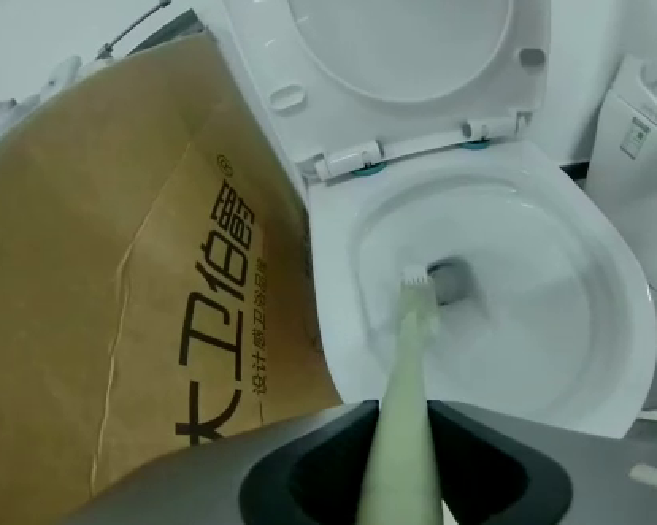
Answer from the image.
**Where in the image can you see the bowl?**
[619, 306]

